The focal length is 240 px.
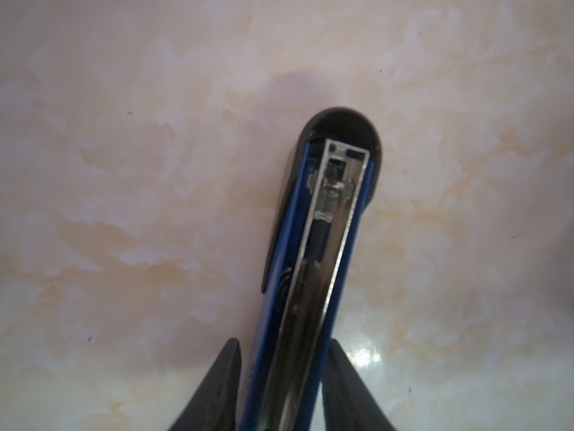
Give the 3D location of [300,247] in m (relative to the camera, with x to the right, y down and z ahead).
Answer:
(0.004, 0.009, 0.075)

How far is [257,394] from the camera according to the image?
77 millimetres

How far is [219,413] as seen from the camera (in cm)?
6.4

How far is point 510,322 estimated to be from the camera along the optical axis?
0.116 meters

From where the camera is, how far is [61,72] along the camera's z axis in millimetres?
88

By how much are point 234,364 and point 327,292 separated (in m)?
0.040

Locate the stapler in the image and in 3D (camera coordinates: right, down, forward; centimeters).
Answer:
(318, 242), at (1.0, 0.8, 7.6)

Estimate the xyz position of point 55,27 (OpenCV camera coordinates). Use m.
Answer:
(-0.085, -0.065, 0.086)

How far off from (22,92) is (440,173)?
16.8 cm

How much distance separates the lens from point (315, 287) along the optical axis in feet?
0.249

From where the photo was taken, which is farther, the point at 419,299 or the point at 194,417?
the point at 419,299

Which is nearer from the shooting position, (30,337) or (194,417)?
(194,417)

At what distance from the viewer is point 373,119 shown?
10.1 cm

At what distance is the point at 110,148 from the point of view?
0.091 meters

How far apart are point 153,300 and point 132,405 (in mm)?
44

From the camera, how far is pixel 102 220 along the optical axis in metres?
0.093

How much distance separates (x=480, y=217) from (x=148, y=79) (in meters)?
0.149
